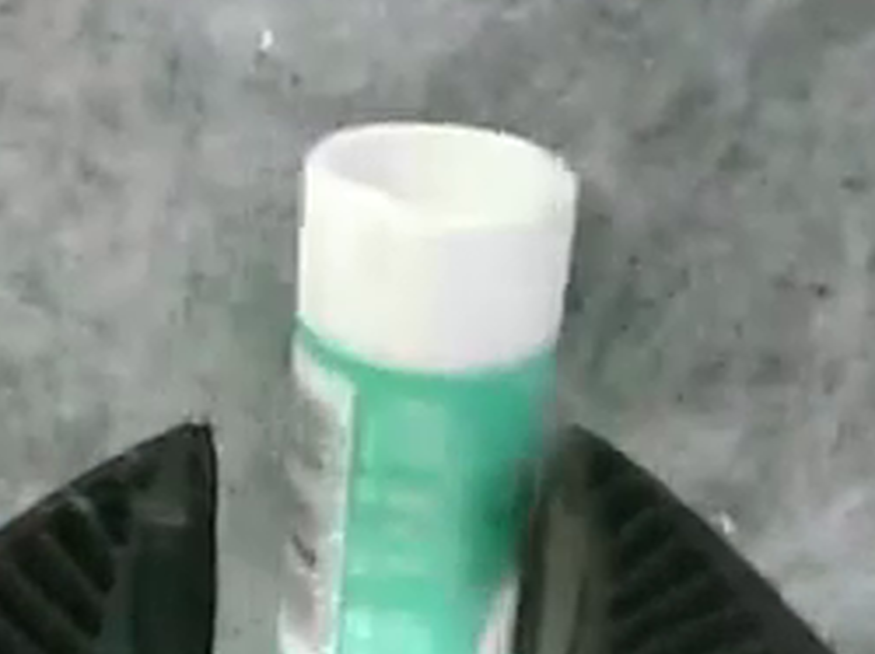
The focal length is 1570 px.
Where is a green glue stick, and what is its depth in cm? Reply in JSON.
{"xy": [421, 442], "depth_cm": 11.4}
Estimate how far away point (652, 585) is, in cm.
11.0
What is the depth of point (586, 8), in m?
0.122
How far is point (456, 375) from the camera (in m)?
0.112
